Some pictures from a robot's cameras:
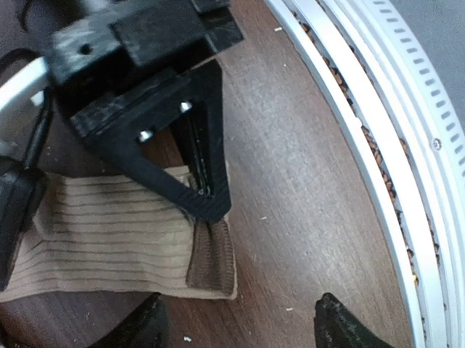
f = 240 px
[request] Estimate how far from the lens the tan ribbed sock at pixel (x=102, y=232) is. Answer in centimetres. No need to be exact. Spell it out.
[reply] fourteen centimetres
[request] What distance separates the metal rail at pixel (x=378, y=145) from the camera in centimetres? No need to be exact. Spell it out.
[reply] sixteen centimetres
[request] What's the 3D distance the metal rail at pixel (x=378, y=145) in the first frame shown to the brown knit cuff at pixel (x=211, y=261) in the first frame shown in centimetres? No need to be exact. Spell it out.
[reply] fourteen centimetres
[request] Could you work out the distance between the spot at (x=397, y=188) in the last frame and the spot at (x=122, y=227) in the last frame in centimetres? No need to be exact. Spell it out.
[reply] nineteen centimetres
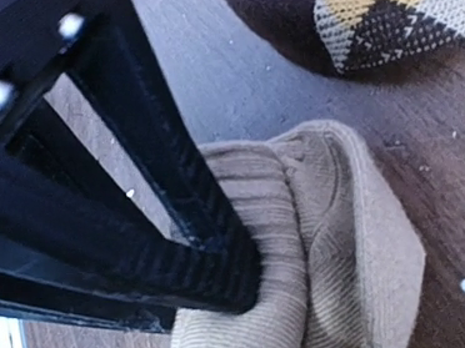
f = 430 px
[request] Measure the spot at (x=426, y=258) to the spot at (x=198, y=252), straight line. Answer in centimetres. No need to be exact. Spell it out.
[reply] four centimetres
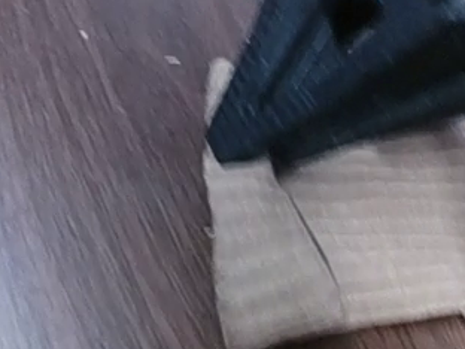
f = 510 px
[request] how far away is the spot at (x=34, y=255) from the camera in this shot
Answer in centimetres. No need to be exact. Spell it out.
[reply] thirteen centimetres
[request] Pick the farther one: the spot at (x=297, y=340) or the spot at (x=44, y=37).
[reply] the spot at (x=44, y=37)
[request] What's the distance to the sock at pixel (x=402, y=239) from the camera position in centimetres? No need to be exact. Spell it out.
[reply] fifteen centimetres
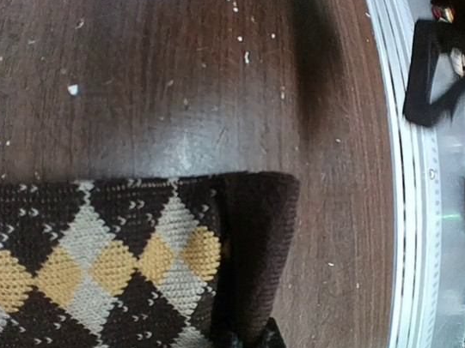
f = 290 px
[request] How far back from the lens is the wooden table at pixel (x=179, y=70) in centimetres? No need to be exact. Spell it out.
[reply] nine centimetres
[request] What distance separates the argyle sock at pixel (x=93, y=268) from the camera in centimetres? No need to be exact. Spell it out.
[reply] seven centimetres
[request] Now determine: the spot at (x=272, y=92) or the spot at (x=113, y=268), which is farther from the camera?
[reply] the spot at (x=272, y=92)
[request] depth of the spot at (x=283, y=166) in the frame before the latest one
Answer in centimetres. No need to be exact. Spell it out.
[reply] fifteen centimetres
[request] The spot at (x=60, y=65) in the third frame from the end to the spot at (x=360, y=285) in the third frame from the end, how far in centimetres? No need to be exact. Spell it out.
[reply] six centimetres
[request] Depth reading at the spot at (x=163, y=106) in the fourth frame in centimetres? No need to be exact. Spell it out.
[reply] nine centimetres
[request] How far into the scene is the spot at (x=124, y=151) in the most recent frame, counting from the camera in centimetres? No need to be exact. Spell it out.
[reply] eight centimetres
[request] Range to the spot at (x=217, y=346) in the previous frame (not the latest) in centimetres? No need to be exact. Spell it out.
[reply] thirteen centimetres
